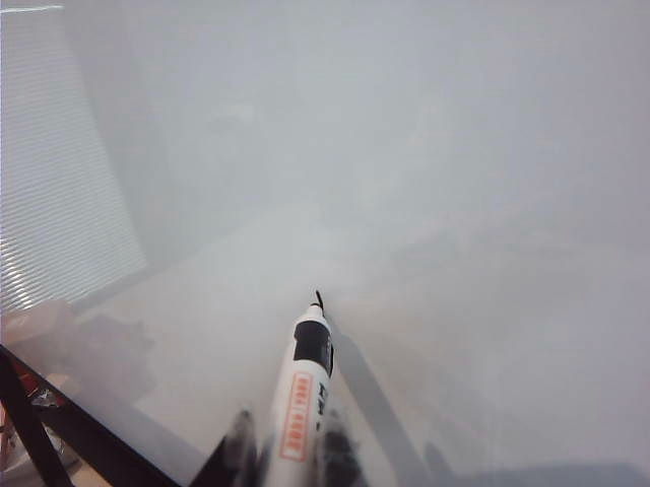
Is the camera closer to point [366, 359] than to point [494, 74]? -> Nope
Camera-to-point [557, 191] range in centimetres? -> Approximately 12.5 cm
Please tell me the depth of point [536, 321] as seen from the camera. Answer in centimetres. -> Approximately 13.9 cm
Can you measure point [536, 321] to point [524, 305] in centimetres? -> Approximately 0.6 cm
